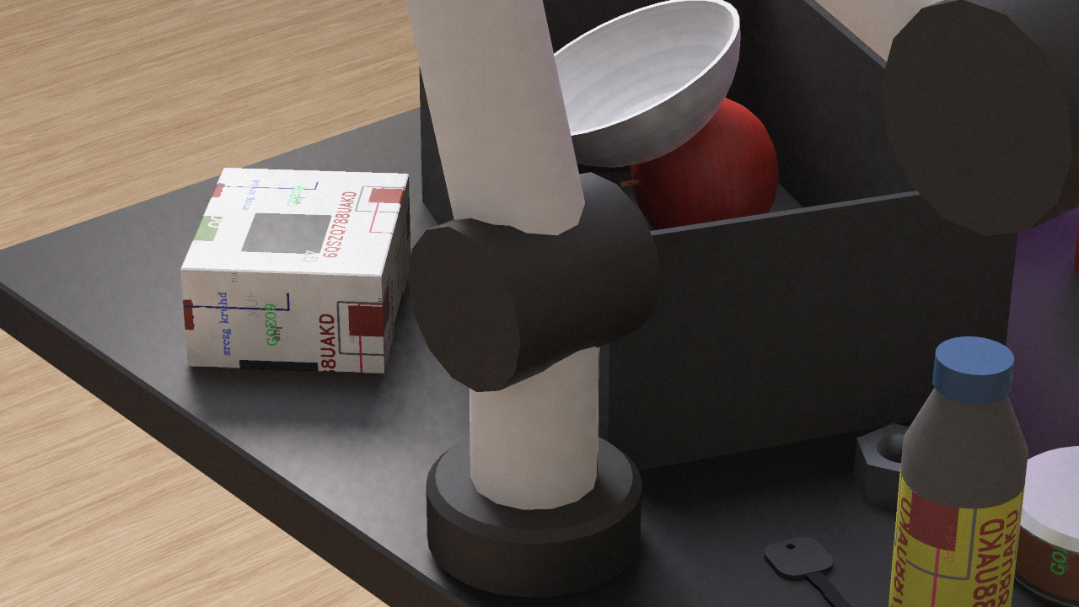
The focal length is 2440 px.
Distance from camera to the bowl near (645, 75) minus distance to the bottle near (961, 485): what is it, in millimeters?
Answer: 354
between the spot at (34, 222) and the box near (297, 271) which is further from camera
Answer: spot at (34, 222)
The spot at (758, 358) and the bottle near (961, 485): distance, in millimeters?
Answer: 187
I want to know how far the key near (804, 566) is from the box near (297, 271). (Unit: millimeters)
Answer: 291
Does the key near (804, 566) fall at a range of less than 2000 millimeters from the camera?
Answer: yes
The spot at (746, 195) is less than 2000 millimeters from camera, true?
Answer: yes
